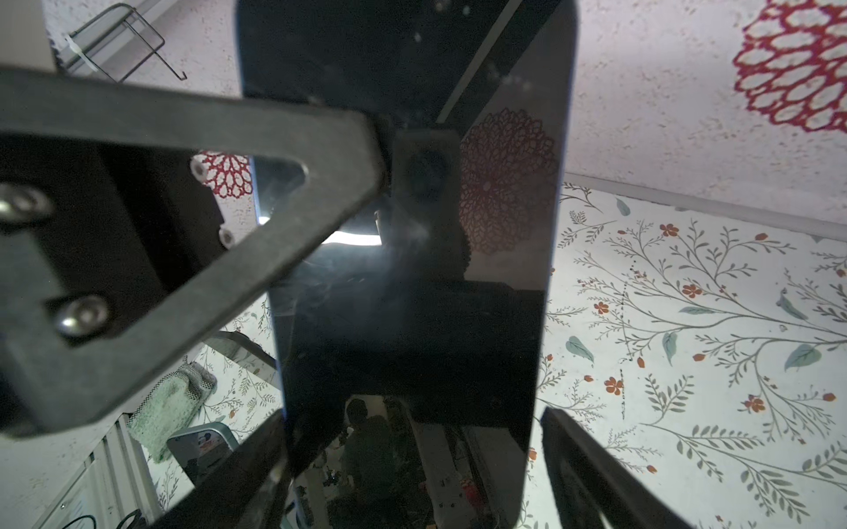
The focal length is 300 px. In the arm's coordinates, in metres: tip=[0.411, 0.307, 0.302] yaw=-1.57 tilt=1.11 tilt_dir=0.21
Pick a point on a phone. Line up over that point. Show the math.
Phone: pixel (201, 445)
Going straight down, the gripper lands at: (421, 427)
Error right in the image ≈ -0.259 m
Error up in the image ≈ 0.008 m (measured in the arm's xy plane; from this camera angle, the point appears below the landing spot)
Image right, in the arm's axes = (cos(yaw), sin(yaw)) = (cos(-1.57), sin(-1.57)) = (0.001, -1.000)
Image up, in the arm's axes = (-sin(yaw), cos(yaw)) = (1.000, 0.001)
Move = error right · image right + error up · image up = -0.259 · (0.001, -1.000) + 0.008 · (1.000, 0.001) = (0.008, 0.259) m
Target = tip + move = (0.411, 0.307) + (0.008, 0.259) = (0.419, 0.566) m
Length of the move = √(0.008² + 0.259²) = 0.259 m
Lined up before moving (within 0.02 m)? 0.259 ≥ 0.02, so no
